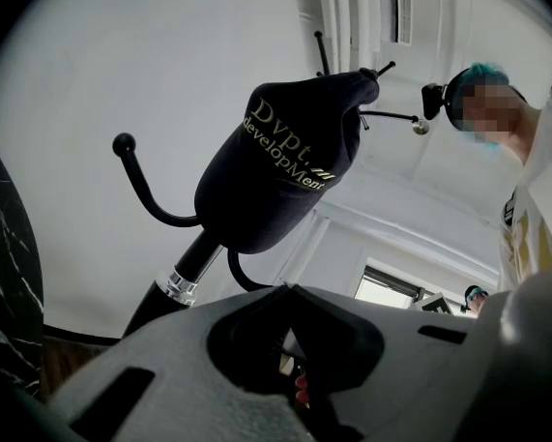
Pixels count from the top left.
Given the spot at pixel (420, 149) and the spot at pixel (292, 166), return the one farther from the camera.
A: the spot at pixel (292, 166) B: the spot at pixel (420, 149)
B
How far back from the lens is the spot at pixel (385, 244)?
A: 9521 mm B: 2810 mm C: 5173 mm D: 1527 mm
D
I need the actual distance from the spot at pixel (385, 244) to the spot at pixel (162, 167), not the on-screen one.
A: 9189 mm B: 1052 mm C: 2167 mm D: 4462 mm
C
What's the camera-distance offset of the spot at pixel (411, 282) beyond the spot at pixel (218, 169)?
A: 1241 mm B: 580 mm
A
